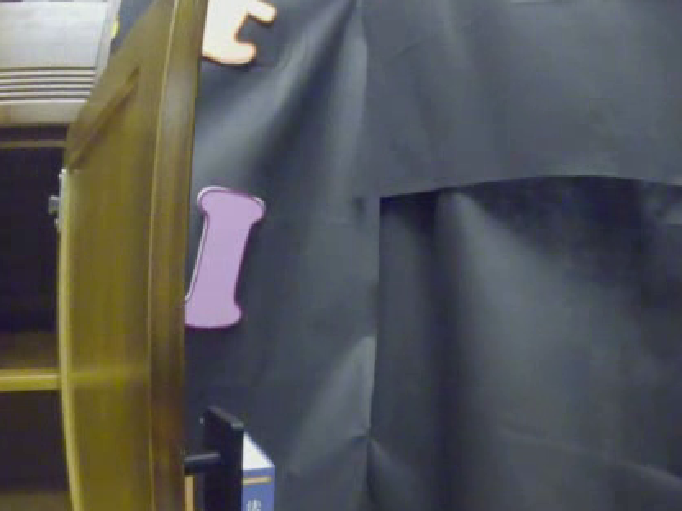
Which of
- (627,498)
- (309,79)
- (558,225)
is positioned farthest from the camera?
(309,79)

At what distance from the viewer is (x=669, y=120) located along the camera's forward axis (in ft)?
1.795

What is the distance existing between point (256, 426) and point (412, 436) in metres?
0.370

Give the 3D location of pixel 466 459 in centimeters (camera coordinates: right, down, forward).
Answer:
(22.9, 38.9, 83.3)

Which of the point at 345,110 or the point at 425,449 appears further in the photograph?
the point at 345,110

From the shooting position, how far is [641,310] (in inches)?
23.91

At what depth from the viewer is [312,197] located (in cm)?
121.2

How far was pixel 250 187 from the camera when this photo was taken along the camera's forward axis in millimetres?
1150

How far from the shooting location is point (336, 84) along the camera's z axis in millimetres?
1260

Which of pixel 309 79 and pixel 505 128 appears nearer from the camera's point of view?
pixel 505 128

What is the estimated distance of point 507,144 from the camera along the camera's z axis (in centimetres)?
78.4

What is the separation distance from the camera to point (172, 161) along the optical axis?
14.3 cm

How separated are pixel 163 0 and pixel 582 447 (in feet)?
2.491

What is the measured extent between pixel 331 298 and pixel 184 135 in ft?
3.549

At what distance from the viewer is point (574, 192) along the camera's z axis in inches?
27.67

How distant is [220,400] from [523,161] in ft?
2.791

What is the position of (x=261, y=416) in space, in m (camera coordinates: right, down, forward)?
(-0.183, 0.422, 1.152)

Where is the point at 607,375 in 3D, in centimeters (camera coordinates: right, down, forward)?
(37.2, 16.3, 64.4)

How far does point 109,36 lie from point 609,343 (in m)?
0.702

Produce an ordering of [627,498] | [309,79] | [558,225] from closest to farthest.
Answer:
[627,498] → [558,225] → [309,79]

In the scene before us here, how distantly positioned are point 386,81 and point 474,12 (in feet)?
1.121

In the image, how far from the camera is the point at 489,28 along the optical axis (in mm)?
816
